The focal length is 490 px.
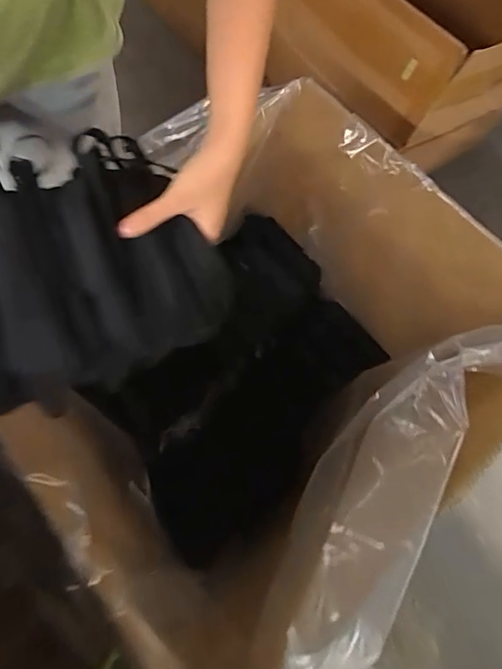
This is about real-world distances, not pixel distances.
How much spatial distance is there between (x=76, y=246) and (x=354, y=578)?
42.1 cm

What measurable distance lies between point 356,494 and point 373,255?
38.4 cm

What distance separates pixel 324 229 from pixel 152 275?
50.6 cm

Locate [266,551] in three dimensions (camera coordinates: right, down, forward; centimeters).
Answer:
(1.7, 36.8, 96.0)

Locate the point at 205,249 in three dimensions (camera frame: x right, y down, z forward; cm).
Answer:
(-4.3, -8.0, 43.7)

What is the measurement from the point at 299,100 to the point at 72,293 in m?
0.508

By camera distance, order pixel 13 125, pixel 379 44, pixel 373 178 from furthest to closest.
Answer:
pixel 379 44, pixel 373 178, pixel 13 125

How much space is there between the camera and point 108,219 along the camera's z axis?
39.9cm

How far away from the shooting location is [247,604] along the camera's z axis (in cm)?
90.9

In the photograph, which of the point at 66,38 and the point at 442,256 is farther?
the point at 442,256

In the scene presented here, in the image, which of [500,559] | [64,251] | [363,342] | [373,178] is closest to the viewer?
[64,251]

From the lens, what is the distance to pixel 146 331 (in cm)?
39.4

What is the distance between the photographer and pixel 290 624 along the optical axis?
21.56 inches

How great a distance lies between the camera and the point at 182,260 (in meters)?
0.425

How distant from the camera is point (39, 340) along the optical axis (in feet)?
1.156

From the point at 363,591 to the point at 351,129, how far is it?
1.767 ft

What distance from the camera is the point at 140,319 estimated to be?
1.284 ft

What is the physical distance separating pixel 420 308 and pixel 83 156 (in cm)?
58.0

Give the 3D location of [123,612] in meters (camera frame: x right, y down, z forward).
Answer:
(-0.126, 0.257, 0.515)

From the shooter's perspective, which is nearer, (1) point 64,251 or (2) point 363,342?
(1) point 64,251

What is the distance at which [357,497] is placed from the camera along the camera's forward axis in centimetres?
60.0

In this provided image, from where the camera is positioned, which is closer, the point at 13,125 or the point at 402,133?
the point at 13,125

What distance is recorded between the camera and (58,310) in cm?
36.2
